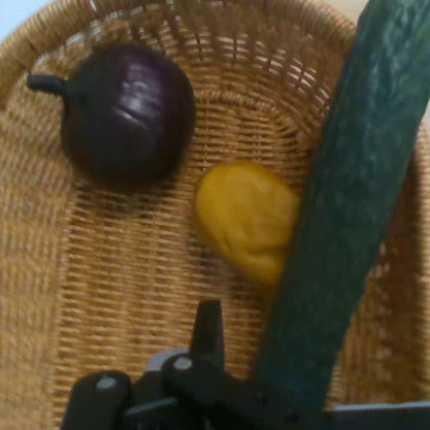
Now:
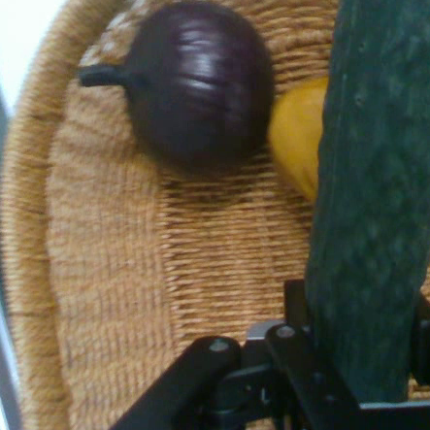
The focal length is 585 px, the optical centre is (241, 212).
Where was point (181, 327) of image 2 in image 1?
[61, 314]
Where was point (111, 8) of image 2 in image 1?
[71, 29]
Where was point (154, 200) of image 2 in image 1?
[65, 197]
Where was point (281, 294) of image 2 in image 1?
[156, 303]
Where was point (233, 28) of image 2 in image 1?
[170, 79]
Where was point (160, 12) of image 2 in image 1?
[114, 46]
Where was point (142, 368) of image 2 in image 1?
[16, 343]
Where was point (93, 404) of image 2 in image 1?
out of view
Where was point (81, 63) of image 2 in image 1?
[31, 67]
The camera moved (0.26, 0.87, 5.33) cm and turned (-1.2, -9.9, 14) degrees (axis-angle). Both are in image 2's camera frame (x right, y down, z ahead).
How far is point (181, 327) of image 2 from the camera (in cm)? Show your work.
Same point in image 1: (61, 314)
Lens distortion: small
With the camera's turn undone = (61, 314) rotated by (1.2, 9.9, -14) degrees = (194, 325)
Parallax in x = 194 - 181 = 13 px
Pixels from centre = 194 - 241 = -47 px
Depth = (focal length * move right - pixels from centre * move ahead) / parallax = (585 * 0.26 - (-47) * 5.33) / 13 = (152.1 - (-250.51)) / 13 = 402.61 / 13 = 31.0 cm
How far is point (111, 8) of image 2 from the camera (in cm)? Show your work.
Same point in image 1: (71, 29)
Lens distortion: small
With the camera's turn undone = (71, 29) rotated by (1.2, 9.9, -14) degrees = (136, 56)
Parallax in y = 56 - 8 = 48 px
Pixels from centre = 56 - 212 = -156 px
Depth = (focal length * move down - pixels from centre * move ahead) / parallax = (585 * 0.87 - (-156) * 5.33) / 48 = (508.95 - (-831.48)) / 48 = 1340.43 / 48 = 27.9 cm
